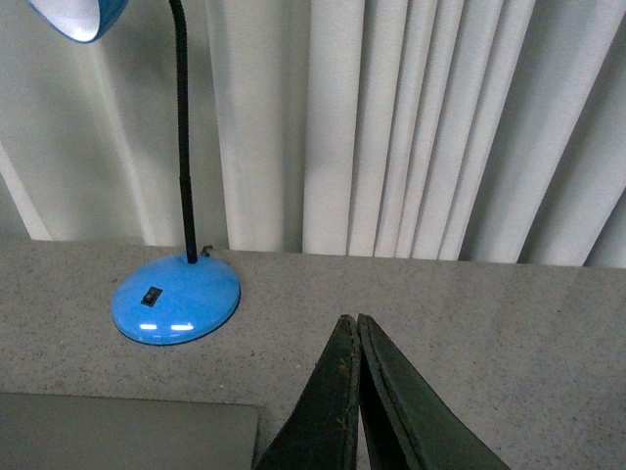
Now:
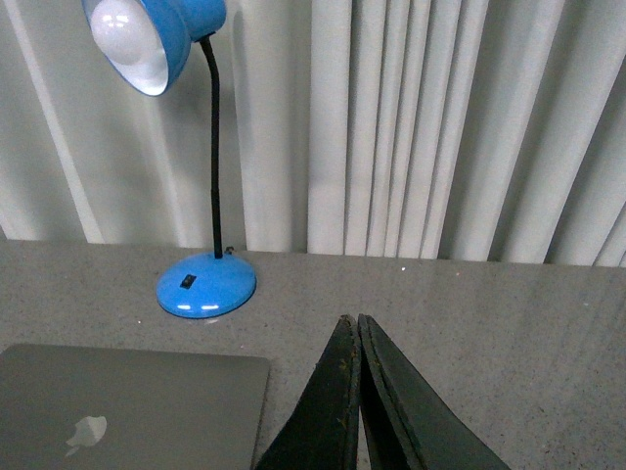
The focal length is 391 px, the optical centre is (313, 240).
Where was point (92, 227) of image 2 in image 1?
[34, 219]
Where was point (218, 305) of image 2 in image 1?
[192, 326]
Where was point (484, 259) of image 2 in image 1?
[514, 262]
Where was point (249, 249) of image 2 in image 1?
[232, 248]
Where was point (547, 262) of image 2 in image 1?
[588, 265]
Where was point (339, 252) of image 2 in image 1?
[342, 252]
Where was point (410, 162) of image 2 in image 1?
[435, 142]
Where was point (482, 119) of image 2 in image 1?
[528, 89]
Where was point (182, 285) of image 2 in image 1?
[144, 301]
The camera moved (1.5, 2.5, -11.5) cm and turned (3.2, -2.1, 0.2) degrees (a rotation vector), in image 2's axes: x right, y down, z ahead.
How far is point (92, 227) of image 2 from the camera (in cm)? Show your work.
Match in image 1: (34, 219)
Lens distortion: small
Corrected for the turn = (34, 219) rotated by (-3.2, 2.1, -0.2) degrees = (55, 242)
Shift in x = 55 - 92 = -37 px
Pixels from centre = 55 - 313 = -258 px
Depth = (focal length * move right - pixels from centre * move ahead) / shift = (391 * 1.5 - (-258) * (-11.5)) / (-37) = (586.5 - 2967) / (-37) = -2380.5 / (-37) = 64.3 cm
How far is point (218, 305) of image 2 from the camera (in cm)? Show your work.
Match in image 1: (192, 326)
Lens distortion: small
Corrected for the turn = (192, 326) rotated by (-3.2, 2.1, -0.2) degrees = (206, 349)
Shift in y = 349 - 305 = 44 px
Pixels from centre = 349 - 240 = 109 px
Depth = (focal length * move down - pixels from centre * move ahead) / shift = (391 * 2.5 - 109 * (-11.5)) / 44 = (977.5 - (-1253.5)) / 44 = 2231 / 44 = 50.7 cm
